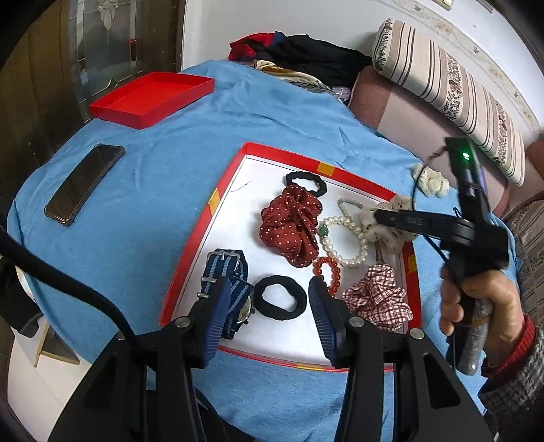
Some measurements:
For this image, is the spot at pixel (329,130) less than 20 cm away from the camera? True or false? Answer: false
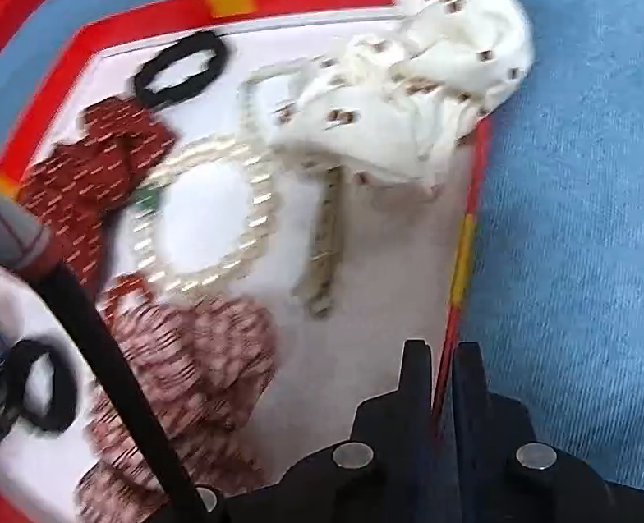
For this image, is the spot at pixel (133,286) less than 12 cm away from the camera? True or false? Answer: false
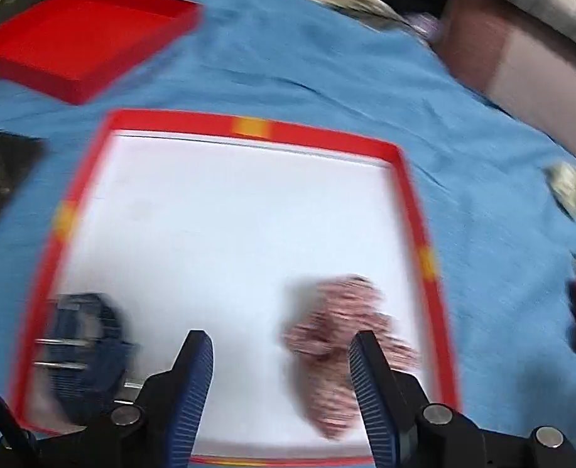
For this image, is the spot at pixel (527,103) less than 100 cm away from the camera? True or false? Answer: true
